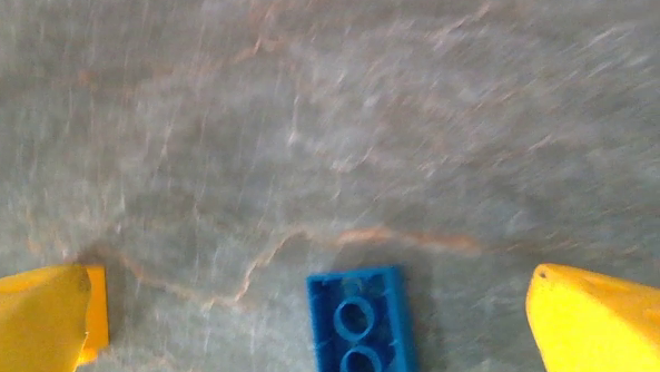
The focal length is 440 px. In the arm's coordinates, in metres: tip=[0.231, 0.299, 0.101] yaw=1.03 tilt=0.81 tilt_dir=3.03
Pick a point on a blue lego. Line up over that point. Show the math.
Blue lego: pixel (360, 343)
Spot straight below the gripper: (386, 268)
Gap right in the picture ≈ -0.011 m
Gap up in the picture ≈ -0.026 m
Picture right, in the arm's axes = (cos(yaw), sin(yaw)) = (cos(1.03), sin(1.03)) = (0.515, 0.857)
Picture up, in the arm's axes = (-sin(yaw), cos(yaw)) = (-0.857, 0.515)
Move = gap right * picture right + gap up * picture up = -0.011 * (0.515, 0.857) + (-0.026) * (-0.857, 0.515) = (0.017, -0.023) m
Goal = tip + move = (0.231, 0.299) + (0.017, -0.023) = (0.248, 0.276) m
Distance to move = sqrt(0.017^2 + (-0.023)^2) = 0.029 m
Lined up already (within 0.02 m)? 0.029 >= 0.02, so no
